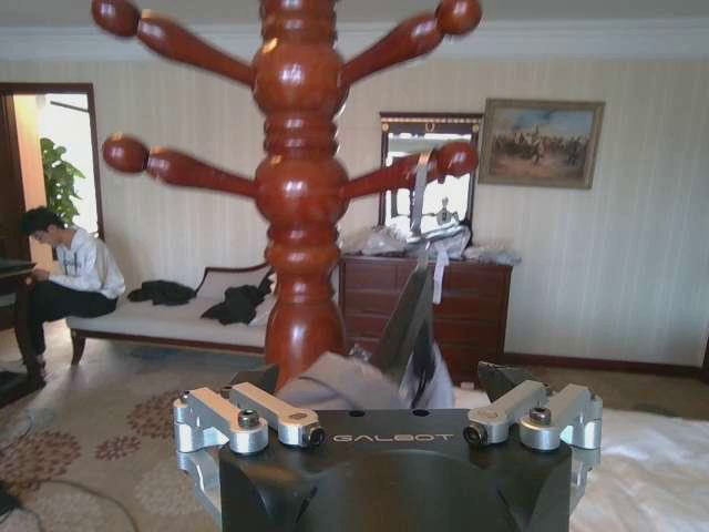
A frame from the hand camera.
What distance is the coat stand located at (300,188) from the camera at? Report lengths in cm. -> 36.5 cm
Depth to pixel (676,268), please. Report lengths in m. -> 3.259 m
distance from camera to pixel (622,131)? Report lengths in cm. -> 313.3 cm
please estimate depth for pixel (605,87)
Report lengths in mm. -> 3093 mm
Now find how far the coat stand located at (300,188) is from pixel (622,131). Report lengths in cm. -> 352.4 cm
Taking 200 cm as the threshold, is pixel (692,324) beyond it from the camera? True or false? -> True
